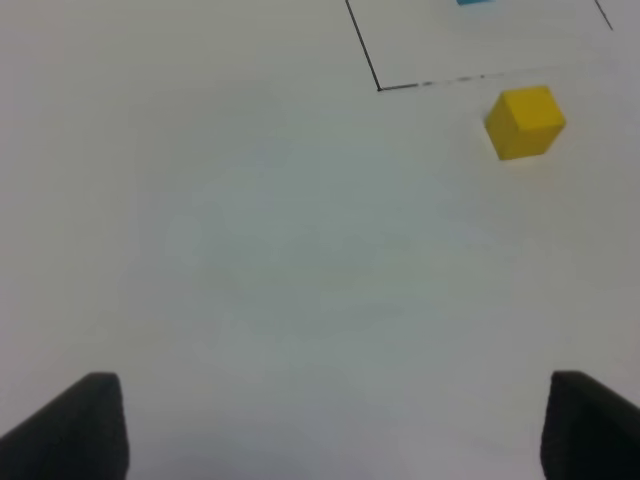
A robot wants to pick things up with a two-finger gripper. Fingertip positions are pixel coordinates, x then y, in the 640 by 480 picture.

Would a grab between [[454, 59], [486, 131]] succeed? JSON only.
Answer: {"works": false, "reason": "finger_hits_object"}

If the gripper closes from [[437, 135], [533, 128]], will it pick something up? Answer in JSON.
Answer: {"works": false, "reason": "finger_hits_object"}

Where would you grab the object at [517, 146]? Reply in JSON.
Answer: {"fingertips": [[470, 142], [571, 129]]}

